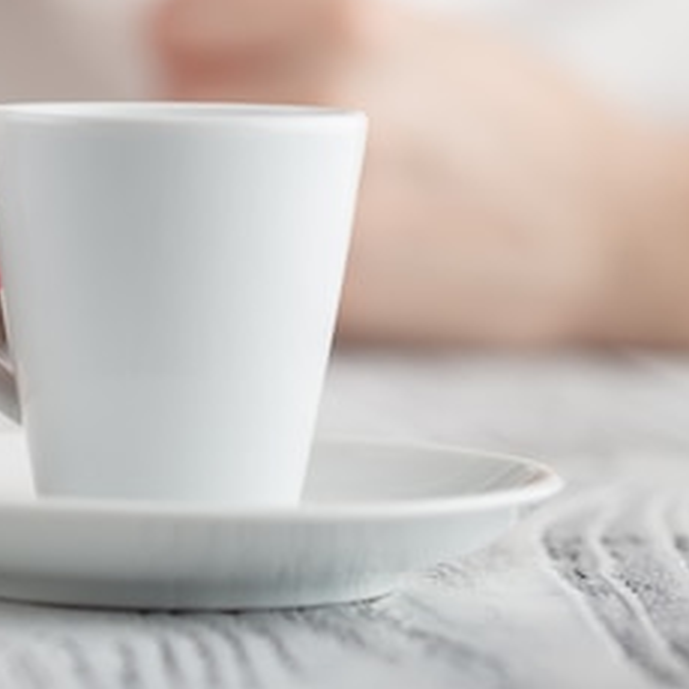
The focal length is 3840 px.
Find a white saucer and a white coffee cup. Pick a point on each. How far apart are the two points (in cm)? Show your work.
White saucer: pixel (169, 540), depth ≈ 58.3 cm
White coffee cup: pixel (160, 289), depth ≈ 61.5 cm
Difference in the image plane ≈ 3.7 cm
Depth difference = 61.5 - 58.3 = 3.2 cm
Distance = sqrt(difference in the image plane^2 + depth difference^2) = sqrt(3.7^2 + 3.2^2) = 4.9 cm
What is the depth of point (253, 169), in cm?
61.1
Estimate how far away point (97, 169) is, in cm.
60.9
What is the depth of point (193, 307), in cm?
61.8
